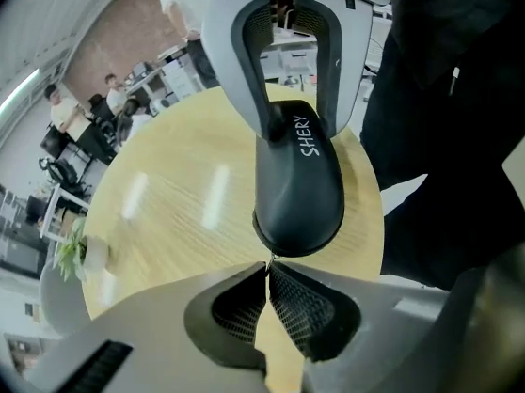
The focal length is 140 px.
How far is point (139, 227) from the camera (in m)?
0.171
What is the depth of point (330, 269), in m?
0.113
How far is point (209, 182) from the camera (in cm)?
18.3
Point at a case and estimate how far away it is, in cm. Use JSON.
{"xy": [299, 187], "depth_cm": 10.8}
